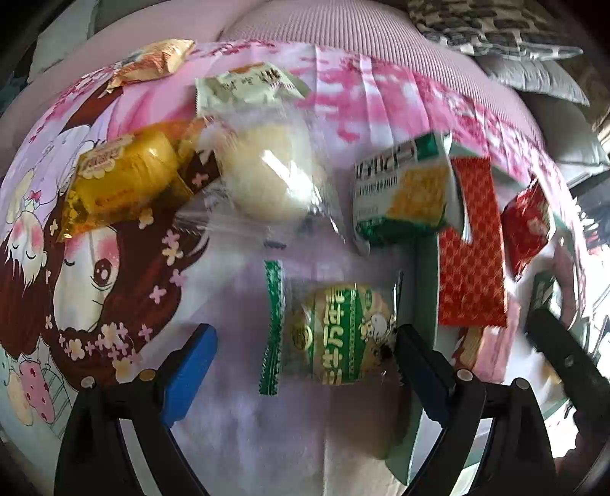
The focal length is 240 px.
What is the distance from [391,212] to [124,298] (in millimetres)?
157

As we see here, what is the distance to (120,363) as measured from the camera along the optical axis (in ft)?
0.328

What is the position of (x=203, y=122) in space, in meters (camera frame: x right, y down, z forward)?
(-0.062, -0.086, 0.115)

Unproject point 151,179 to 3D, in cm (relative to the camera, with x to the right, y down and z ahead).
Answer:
(-8.3, -4.5, 10.2)

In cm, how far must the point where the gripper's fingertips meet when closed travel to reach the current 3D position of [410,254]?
7.9

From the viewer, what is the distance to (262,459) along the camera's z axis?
99 mm

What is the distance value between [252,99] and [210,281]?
0.135m

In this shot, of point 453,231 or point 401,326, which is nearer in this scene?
point 401,326

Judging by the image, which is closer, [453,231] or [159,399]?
[159,399]

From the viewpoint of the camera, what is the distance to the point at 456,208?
7.9 cm

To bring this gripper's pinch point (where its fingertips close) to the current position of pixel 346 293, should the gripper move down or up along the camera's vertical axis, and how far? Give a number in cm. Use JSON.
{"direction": "up", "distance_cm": 2.1}

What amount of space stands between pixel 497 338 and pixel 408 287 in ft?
0.239

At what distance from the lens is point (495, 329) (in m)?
0.105

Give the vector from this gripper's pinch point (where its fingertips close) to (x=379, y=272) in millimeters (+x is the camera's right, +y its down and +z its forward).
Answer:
(44, -29, 2)

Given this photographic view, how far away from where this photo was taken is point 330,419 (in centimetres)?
11.0

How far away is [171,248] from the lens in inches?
4.75

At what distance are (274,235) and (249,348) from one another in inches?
2.44

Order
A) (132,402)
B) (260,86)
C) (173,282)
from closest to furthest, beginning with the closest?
(132,402) → (173,282) → (260,86)

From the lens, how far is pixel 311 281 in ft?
0.413

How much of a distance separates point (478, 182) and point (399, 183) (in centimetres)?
7.9

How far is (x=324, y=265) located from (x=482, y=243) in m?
0.102

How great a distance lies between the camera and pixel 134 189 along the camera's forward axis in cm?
10.2

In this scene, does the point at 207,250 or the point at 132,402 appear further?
the point at 207,250

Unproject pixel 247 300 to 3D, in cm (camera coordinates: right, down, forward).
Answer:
(-3.0, 2.0, 12.1)

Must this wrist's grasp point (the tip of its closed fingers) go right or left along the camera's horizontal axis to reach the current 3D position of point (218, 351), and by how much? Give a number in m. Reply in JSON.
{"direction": "left", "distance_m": 0.045}

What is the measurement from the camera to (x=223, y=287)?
120 mm

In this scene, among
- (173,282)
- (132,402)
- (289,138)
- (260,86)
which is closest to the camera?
(132,402)
